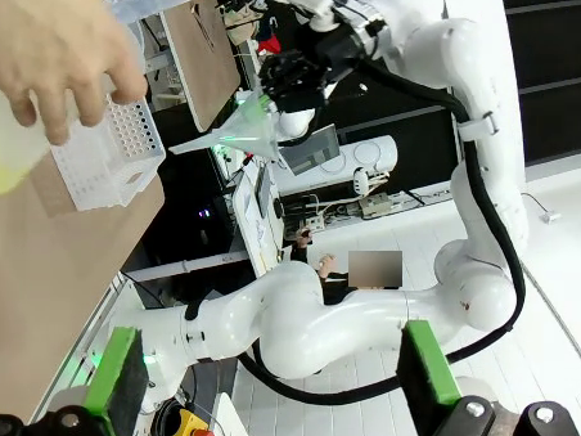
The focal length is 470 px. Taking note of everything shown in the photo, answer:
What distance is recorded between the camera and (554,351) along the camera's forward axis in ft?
9.195

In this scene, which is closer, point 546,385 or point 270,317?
point 270,317

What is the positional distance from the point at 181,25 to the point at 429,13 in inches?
51.81

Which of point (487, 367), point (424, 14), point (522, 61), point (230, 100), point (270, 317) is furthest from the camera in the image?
point (522, 61)

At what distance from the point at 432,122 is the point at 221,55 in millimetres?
2952

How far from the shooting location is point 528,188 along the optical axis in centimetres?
465.9

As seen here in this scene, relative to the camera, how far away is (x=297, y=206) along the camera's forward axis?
4543 mm

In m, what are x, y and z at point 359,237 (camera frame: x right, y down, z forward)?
(0.680, 0.192, 4.565)

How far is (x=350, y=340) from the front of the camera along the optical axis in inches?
28.62

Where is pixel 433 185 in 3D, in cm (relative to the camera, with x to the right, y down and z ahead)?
(156.7, -34.5, 491.6)

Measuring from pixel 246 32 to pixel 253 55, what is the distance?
0.213 meters

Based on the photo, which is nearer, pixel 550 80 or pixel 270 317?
pixel 270 317

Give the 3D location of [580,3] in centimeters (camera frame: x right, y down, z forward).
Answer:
(302.7, -219.0, 379.4)

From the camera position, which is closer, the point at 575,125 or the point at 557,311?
the point at 557,311

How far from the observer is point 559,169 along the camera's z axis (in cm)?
471.9

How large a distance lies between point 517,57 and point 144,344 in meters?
4.618

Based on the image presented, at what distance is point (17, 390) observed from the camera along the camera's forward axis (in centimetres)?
38.5

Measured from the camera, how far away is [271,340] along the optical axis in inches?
27.86

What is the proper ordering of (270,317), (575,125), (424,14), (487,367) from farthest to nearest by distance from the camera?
(575,125)
(487,367)
(270,317)
(424,14)

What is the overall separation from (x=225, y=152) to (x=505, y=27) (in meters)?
3.480

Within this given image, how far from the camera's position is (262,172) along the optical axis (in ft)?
8.176

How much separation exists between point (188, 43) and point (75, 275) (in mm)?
1422

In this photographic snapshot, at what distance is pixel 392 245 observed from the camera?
4.313 m
